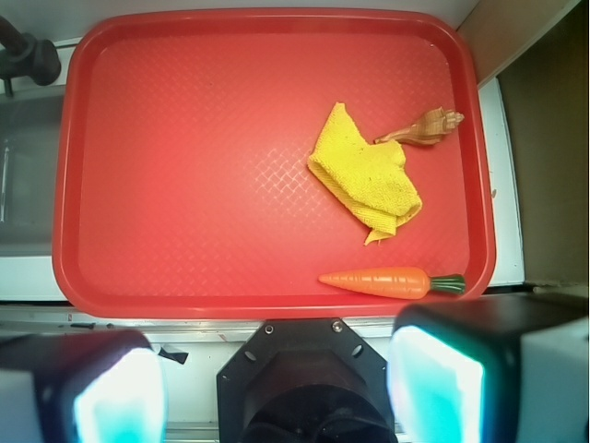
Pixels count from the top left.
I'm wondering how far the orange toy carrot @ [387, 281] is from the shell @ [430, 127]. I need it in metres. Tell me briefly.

My estimate is 0.157 metres.

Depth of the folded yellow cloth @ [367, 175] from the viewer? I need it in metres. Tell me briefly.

0.273 metres or so.

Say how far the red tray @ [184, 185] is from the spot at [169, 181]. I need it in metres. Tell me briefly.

About 0.016 metres apart.

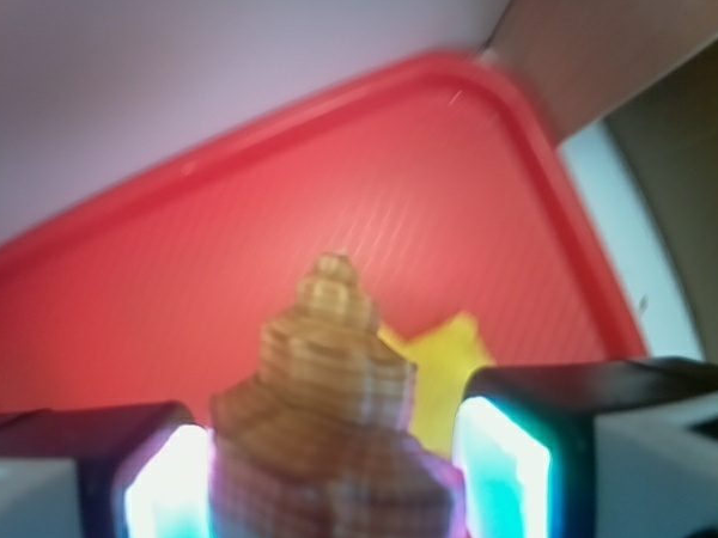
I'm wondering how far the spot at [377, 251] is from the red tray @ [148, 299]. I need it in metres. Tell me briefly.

My estimate is 0.145 metres.

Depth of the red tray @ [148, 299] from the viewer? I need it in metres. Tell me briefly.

0.236 metres or so.

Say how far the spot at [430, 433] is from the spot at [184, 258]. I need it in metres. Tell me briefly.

About 0.177 metres apart.

